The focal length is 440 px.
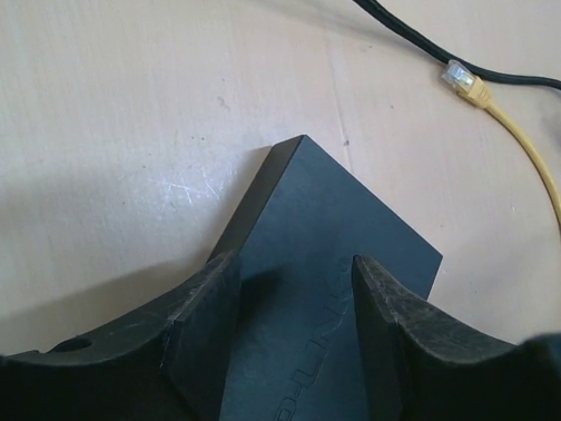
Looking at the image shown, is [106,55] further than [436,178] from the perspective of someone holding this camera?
No

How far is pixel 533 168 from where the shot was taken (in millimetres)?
306

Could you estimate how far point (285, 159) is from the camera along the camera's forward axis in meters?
0.171

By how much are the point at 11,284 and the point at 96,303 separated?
0.084 feet

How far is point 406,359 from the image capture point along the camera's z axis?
2.76 inches

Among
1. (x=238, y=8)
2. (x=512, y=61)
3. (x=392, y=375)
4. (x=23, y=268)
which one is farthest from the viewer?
(x=512, y=61)

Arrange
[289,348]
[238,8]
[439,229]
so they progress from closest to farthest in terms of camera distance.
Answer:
[289,348] < [238,8] < [439,229]

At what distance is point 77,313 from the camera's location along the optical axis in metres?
0.150

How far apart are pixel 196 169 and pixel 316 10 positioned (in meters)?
0.101

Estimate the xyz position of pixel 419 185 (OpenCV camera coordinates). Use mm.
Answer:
(78, -14, 240)

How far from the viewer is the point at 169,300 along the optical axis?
0.102m

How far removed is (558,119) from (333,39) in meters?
0.227

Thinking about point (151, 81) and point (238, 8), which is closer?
point (151, 81)

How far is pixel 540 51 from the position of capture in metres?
0.321

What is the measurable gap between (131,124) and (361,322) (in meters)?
0.107

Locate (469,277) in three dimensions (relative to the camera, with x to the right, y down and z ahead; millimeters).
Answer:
(116, 41, 259)

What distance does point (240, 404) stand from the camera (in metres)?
0.151

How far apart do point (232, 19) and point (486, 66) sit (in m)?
0.186

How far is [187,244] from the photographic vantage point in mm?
170

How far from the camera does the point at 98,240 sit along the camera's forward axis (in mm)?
154

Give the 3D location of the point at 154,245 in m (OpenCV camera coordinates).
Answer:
(-0.046, 0.013, 0.164)

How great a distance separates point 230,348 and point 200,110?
0.092 m

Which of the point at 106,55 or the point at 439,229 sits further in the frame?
the point at 439,229
